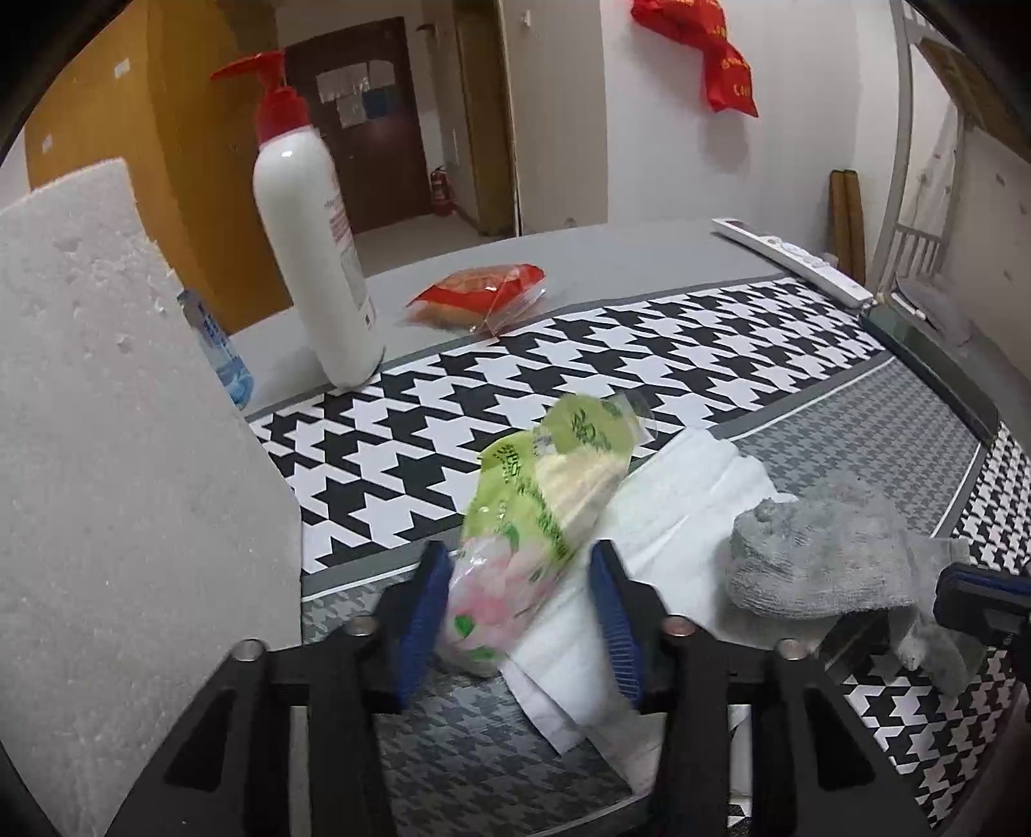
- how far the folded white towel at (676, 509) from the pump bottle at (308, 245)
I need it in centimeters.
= 19.3
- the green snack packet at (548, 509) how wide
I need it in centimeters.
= 3.5
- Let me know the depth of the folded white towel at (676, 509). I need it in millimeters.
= 134
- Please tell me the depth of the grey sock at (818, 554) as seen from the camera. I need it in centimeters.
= 9.0
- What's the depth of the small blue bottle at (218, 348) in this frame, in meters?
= 0.198
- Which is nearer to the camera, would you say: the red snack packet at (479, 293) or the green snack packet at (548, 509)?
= green snack packet
